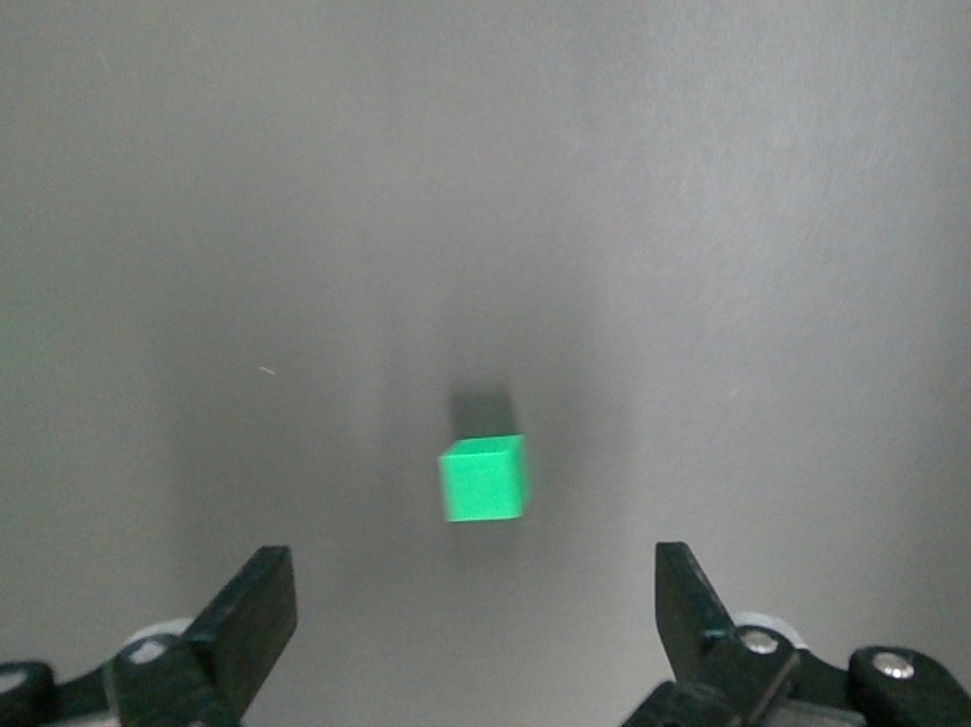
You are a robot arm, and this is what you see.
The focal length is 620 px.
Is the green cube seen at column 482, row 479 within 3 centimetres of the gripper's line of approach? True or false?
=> True.
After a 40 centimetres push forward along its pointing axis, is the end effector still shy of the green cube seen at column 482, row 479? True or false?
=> False.
